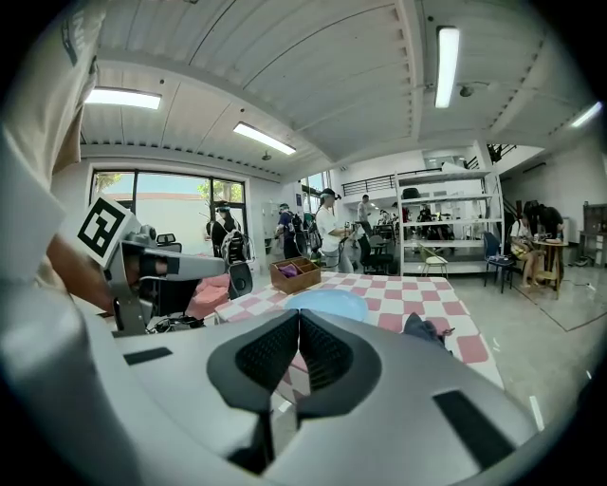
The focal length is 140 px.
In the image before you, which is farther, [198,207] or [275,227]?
[275,227]

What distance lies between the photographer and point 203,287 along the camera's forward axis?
157.7 cm

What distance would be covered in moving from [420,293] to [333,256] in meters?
1.433

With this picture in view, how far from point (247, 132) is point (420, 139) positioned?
3331 millimetres

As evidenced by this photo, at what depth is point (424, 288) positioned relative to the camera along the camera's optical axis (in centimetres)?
44.9

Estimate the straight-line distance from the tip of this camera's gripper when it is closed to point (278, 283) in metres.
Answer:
0.567

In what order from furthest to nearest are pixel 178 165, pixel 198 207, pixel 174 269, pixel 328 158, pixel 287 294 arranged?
pixel 328 158 > pixel 198 207 > pixel 178 165 > pixel 287 294 > pixel 174 269

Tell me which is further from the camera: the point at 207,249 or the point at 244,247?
the point at 207,249

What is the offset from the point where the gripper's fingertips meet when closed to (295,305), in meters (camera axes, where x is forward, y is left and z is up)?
(0.351, 0.016, -0.171)

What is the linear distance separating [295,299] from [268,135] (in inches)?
91.94

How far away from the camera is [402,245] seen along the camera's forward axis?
7.291 ft

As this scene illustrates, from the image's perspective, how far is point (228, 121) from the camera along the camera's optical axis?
1.712 meters

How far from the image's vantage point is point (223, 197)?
3193 millimetres

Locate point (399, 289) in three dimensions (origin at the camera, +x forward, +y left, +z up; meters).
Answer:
(0.486, -0.388, -0.202)

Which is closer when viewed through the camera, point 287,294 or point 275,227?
point 287,294

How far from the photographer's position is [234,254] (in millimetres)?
1759

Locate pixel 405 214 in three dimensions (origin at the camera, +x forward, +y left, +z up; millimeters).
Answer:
(2514, -2100, 510)

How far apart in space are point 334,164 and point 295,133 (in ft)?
5.121

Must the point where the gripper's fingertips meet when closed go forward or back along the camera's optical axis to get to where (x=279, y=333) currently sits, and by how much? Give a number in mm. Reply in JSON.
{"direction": "back", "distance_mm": 27}

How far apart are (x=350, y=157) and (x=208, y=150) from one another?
3.167 meters

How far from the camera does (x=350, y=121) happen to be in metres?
1.979

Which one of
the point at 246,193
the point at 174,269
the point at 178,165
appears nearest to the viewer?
the point at 174,269

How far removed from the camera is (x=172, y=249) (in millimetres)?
1911

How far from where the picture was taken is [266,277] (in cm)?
324.2

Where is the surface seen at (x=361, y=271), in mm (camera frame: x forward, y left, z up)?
(3039, -1344, -719)

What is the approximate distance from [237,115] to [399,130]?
9.616 feet

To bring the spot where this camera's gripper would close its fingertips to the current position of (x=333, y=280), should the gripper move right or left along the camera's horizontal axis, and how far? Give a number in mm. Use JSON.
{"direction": "right", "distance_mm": 165}
